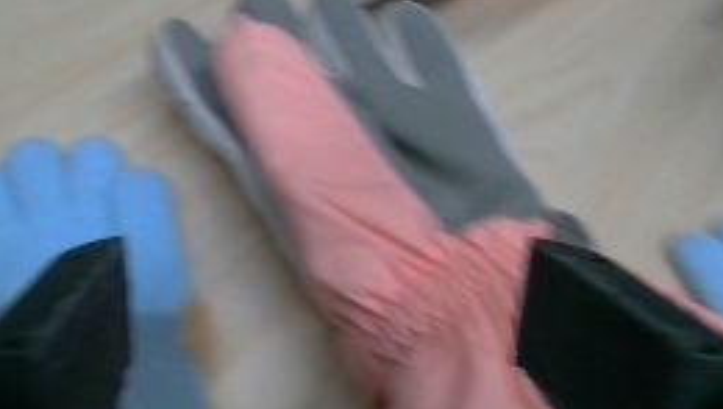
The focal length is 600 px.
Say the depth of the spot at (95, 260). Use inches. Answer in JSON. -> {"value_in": 3.2}
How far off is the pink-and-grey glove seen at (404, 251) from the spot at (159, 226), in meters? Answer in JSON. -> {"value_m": 0.087}
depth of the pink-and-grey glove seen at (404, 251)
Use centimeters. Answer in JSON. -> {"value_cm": 16.6}
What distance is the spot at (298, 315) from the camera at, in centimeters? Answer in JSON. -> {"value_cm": 19.6}
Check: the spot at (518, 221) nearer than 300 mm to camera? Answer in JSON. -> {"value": true}
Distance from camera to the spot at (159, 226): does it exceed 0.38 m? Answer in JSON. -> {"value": false}
